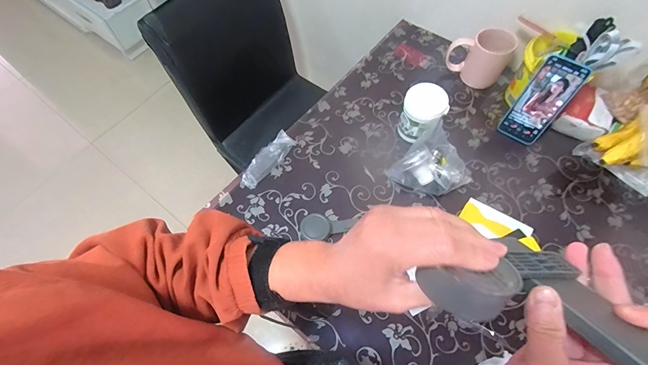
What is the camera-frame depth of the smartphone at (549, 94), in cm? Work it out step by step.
Edge pixels: (573, 60), (514, 140)
True span across the line of sight ≈ 20.5 cm
Apparent span = √((573 - 514)² + (140 - 60)²) = 99 px
Focal length ≈ 320 px
Distance = focal length × true span / apparent span = 320 × 20.5 / 99 = 66.3 cm
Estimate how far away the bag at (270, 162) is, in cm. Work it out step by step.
Edge pixels: (240, 185), (289, 137)
True span across the line of sight ≈ 15.6 cm
Apparent span = √((289 - 240)² + (185 - 137)²) = 69 px
Distance = focal length × true span / apparent span = 320 × 15.6 / 69 = 72.3 cm
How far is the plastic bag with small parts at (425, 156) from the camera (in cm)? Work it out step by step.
Edge pixels: (390, 180), (453, 145)
True span across the line of sight ≈ 14.7 cm
Apparent span = √((453 - 390)² + (180 - 145)²) = 72 px
Distance = focal length × true span / apparent span = 320 × 14.7 / 72 = 65.3 cm
